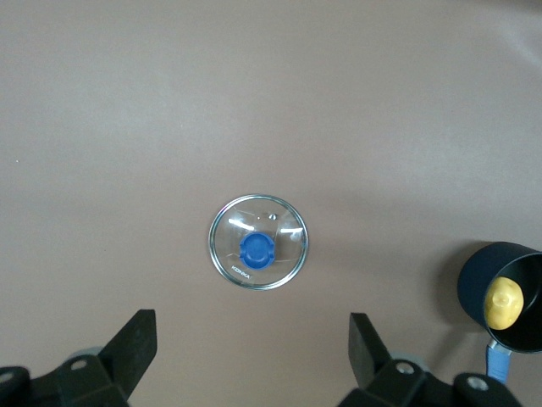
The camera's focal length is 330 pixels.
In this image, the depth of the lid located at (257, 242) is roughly 20.3 inches.
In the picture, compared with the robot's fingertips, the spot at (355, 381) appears lower.
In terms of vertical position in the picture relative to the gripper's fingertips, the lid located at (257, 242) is further up.
